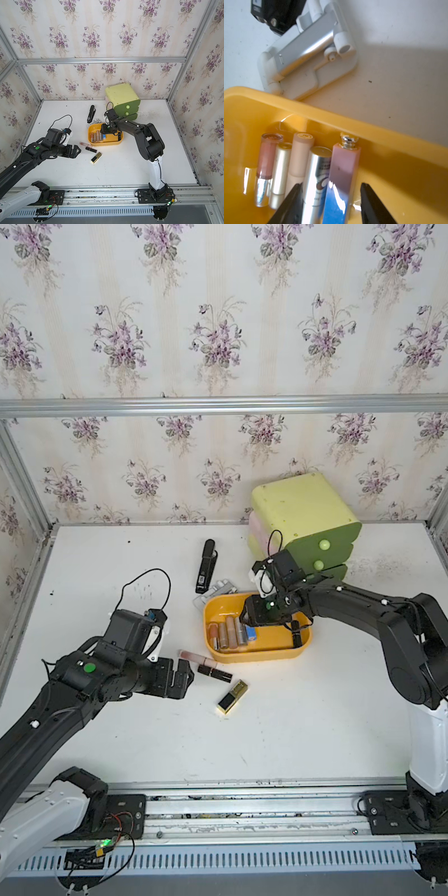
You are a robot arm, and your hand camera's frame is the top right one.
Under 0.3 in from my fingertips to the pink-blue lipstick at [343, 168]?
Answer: no
